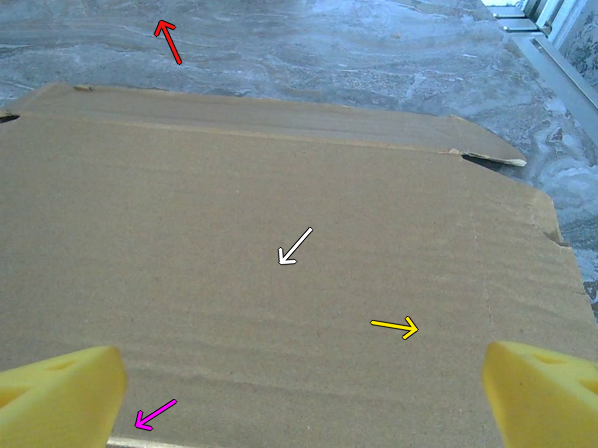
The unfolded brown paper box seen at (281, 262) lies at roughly 178 mm from the camera.
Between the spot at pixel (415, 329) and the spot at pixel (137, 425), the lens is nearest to the spot at pixel (137, 425).
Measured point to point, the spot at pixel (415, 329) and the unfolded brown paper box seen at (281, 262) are 68 mm apart.
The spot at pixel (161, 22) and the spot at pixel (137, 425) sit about 334 mm from each other.
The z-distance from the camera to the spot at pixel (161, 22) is 332 mm.
